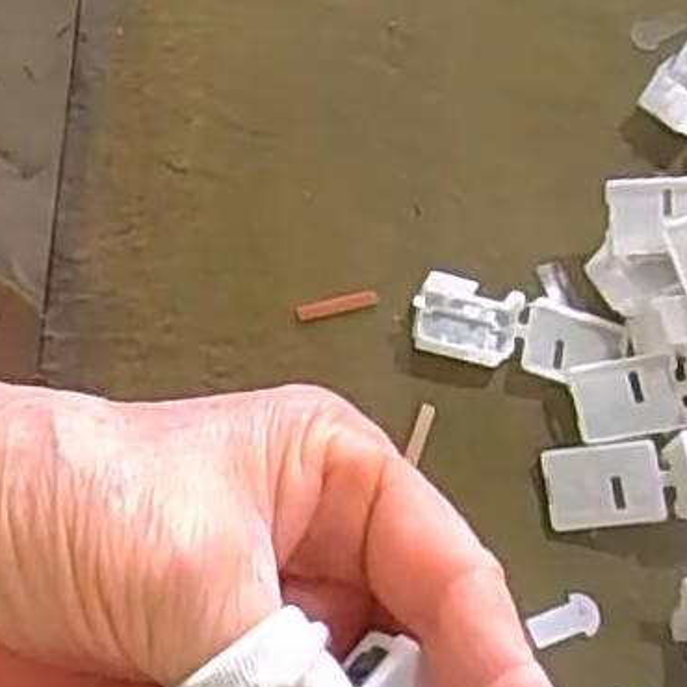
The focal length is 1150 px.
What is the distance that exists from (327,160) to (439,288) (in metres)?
0.05

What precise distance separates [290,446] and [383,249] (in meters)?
0.11

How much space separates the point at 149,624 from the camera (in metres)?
0.19

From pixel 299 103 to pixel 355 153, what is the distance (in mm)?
22

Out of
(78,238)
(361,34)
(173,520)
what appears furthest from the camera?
(361,34)

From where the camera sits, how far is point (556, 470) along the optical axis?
0.29 m

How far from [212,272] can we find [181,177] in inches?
1.20

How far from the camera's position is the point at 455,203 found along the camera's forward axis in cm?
32.3

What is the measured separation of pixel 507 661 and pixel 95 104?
19.5 cm

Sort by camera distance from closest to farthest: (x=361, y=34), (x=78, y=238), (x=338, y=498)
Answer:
(x=338, y=498)
(x=78, y=238)
(x=361, y=34)

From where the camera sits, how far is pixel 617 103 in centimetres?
33.5

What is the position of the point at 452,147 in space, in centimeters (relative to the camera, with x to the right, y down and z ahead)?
(3.1, -5.6, 32.9)

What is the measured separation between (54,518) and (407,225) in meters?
0.16

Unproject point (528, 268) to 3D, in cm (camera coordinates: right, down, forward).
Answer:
(5.0, -2.1, 31.7)

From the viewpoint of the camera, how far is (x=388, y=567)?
213 mm

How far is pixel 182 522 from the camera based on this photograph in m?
0.19

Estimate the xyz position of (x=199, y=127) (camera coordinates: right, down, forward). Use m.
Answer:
(-0.041, -0.061, 0.320)

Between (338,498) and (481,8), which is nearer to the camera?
(338,498)

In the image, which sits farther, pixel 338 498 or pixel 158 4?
pixel 158 4

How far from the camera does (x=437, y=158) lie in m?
0.33

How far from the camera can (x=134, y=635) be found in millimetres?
188

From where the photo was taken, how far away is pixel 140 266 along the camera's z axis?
303 millimetres

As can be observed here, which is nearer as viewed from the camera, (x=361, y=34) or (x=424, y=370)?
(x=424, y=370)
